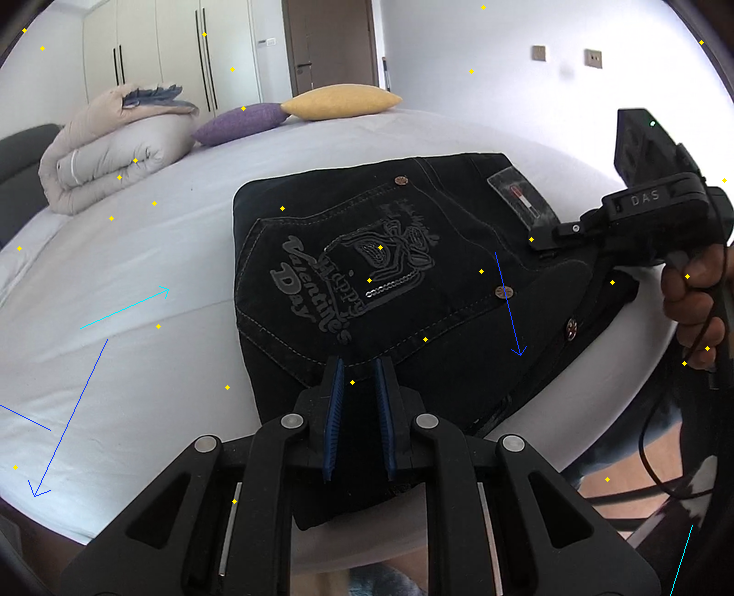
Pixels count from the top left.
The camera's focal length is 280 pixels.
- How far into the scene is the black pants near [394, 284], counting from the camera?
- 160 millimeters.
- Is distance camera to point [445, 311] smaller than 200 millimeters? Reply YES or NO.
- YES.
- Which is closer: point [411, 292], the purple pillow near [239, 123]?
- Point [411, 292].
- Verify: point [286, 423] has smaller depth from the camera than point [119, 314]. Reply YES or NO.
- YES.
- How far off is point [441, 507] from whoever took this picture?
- 44 millimeters.
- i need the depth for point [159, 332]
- 185 millimeters.
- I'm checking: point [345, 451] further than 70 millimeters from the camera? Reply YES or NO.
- YES.
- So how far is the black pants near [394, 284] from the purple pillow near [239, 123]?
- 757 millimeters.
